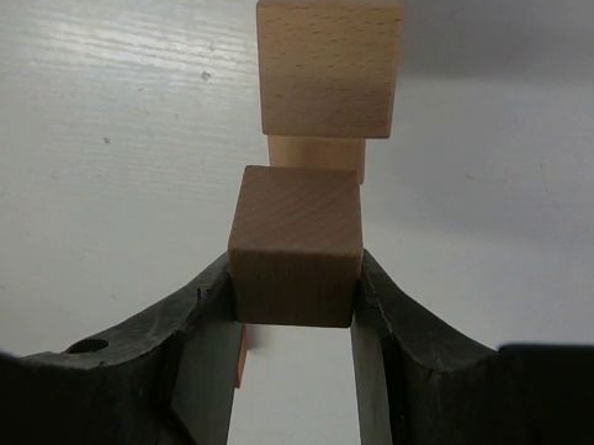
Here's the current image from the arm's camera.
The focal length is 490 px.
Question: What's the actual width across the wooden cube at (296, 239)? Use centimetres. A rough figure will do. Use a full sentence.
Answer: Width-wise, the wooden cube at (296, 239) comes in at 3 centimetres.

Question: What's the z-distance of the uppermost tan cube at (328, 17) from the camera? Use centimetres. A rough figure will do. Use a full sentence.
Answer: The uppermost tan cube at (328, 17) lies at roughly 10 centimetres from the camera.

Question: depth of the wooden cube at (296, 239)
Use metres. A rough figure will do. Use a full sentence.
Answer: The z-distance from the camera to the wooden cube at (296, 239) is 0.11 metres.

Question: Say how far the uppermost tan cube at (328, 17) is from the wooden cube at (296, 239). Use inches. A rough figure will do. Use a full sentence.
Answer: The real-world distance between the uppermost tan cube at (328, 17) and the wooden cube at (296, 239) is approximately 2 inches.

